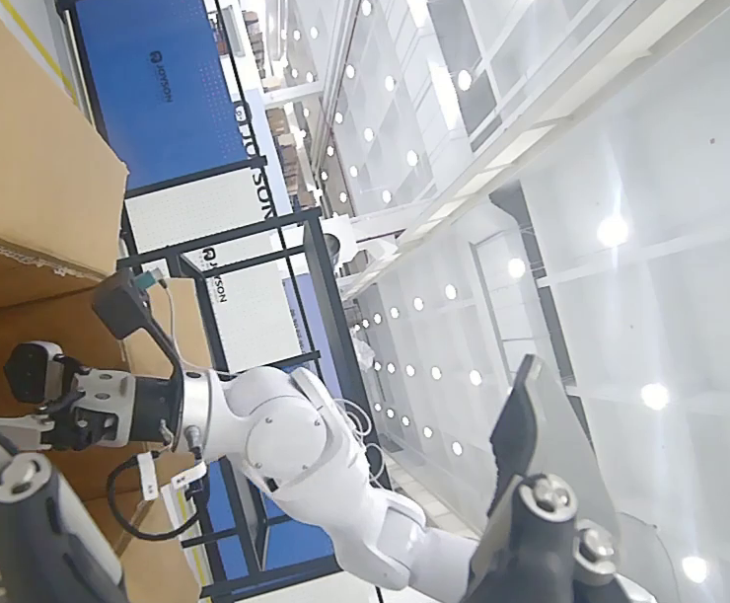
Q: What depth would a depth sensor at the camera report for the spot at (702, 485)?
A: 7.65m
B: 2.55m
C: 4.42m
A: C
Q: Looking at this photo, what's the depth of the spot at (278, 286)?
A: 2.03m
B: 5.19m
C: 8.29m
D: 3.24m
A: D
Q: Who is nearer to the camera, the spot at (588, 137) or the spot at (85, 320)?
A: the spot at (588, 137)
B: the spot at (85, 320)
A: B
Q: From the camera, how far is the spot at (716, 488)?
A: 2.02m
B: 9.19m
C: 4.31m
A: C
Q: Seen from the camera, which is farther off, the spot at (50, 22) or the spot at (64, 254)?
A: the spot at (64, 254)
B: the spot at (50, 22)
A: B
